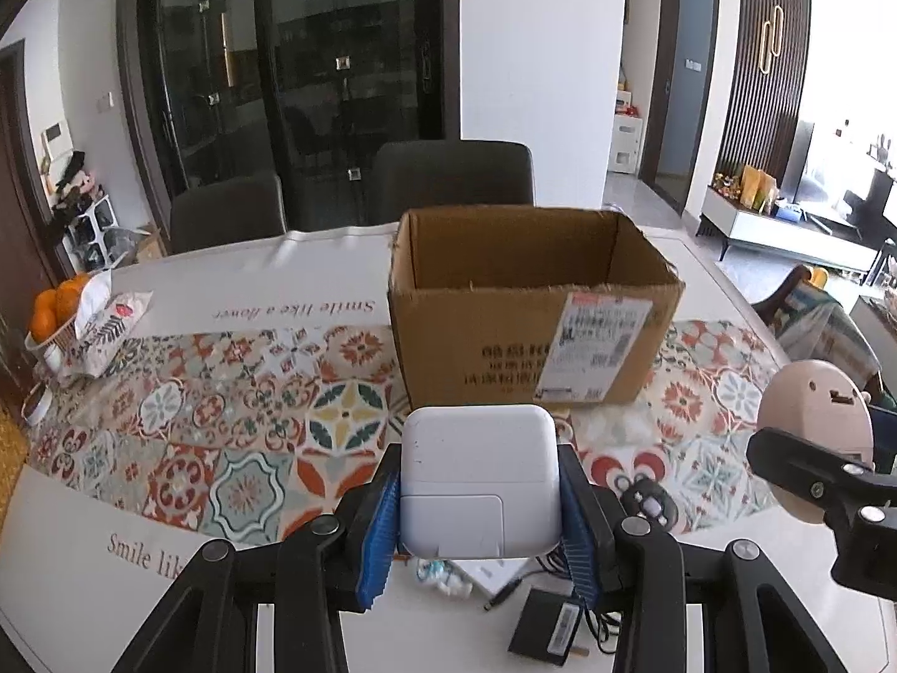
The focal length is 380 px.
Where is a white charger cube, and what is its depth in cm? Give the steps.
Location: (478, 468)
Edge pixels: (400, 484), (558, 480)
Span in the image = √((558 − 400)² + (484 − 480)²) = 158 px
Actual span ≈ 4.1 cm
Depth = focal length × actual span ÷ span in the image = 380 × 4.1 ÷ 158 = 9.9 cm
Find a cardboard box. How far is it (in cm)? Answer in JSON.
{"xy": [509, 302], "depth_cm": 26.6}
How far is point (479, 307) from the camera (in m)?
0.27
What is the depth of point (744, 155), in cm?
188.7
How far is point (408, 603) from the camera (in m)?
0.24
